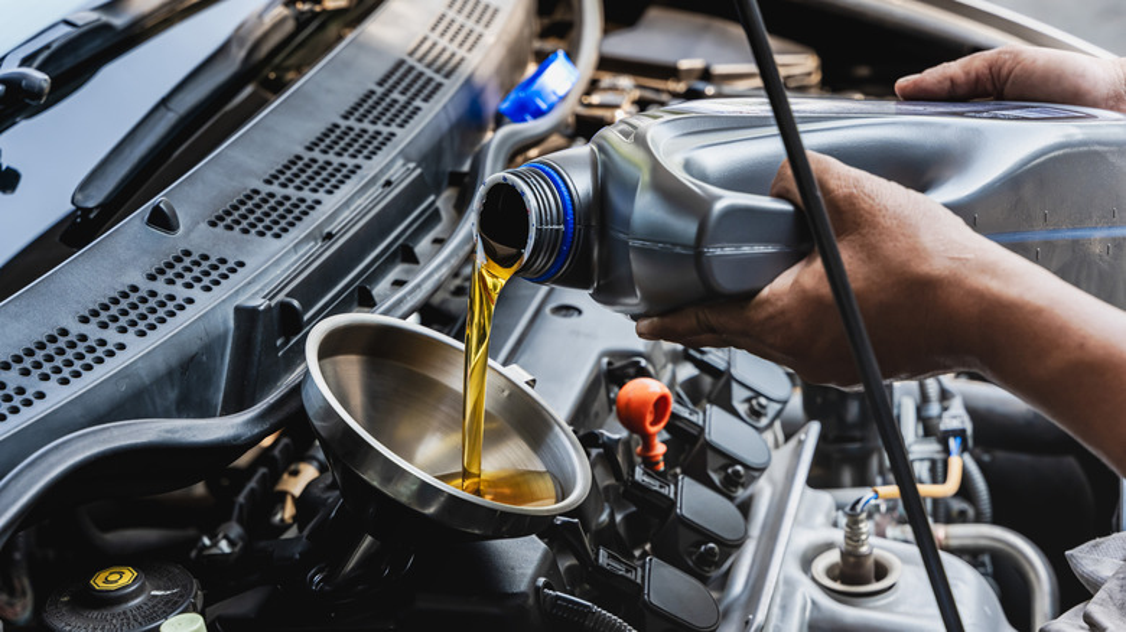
- Test: the bottle spout located at (537, 215) width greater than 22 millimetres? Answer yes or no.
- yes
- The funnel rim located at (409, 466) is how far from the camera (mm)?
- 633 millimetres
- Estimate the actual length of the funnel rim located at (409, 466). Measure in mm.
- 124 millimetres
